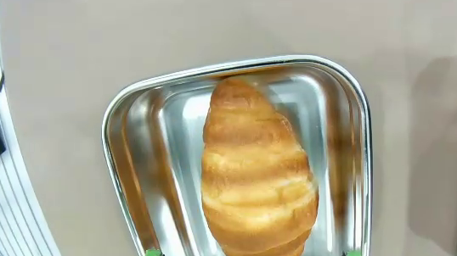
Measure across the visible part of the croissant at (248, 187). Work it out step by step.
Real size ≈ 6.3 cm
Edges: (201, 187), (316, 187)
Size in the image = 316 − 201 = 115 px
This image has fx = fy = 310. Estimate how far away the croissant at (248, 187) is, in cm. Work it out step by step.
Distance = focal length × real size / size in the image = 310 × 6.3 / 115 = 17.0 cm
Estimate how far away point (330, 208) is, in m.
0.199
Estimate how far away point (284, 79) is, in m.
0.170
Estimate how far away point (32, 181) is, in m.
0.222
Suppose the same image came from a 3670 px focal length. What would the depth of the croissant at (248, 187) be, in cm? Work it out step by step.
Distance = focal length × real size / size in the image = 3670 × 6.3 / 115 = 201.1 cm
